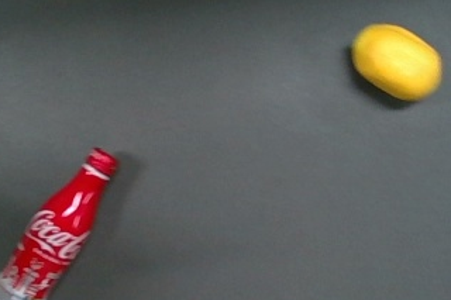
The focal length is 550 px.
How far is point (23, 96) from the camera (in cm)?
55.1
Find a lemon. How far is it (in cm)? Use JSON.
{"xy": [396, 61], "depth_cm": 47.8}
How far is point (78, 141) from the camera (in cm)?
54.8
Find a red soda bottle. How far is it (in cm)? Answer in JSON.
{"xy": [50, 242], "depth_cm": 50.8}
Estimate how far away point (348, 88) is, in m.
0.523
